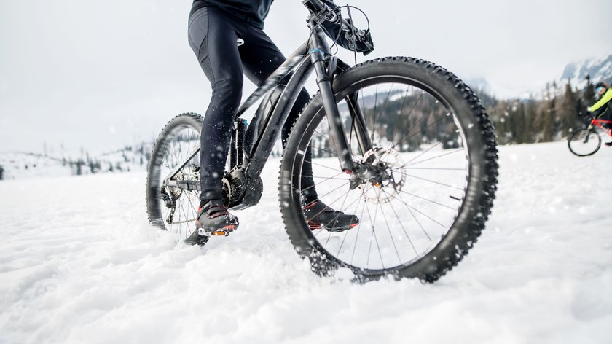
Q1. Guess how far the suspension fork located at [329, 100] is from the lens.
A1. 46.7 inches from the camera.

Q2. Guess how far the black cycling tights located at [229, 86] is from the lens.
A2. 58.1 inches from the camera.

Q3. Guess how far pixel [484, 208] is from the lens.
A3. 36.5 inches from the camera.

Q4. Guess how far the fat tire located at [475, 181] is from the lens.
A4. 37.1 inches from the camera.

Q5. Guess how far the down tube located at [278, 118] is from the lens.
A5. 58.0 inches from the camera.

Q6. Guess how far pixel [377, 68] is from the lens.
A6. 43.6 inches from the camera.

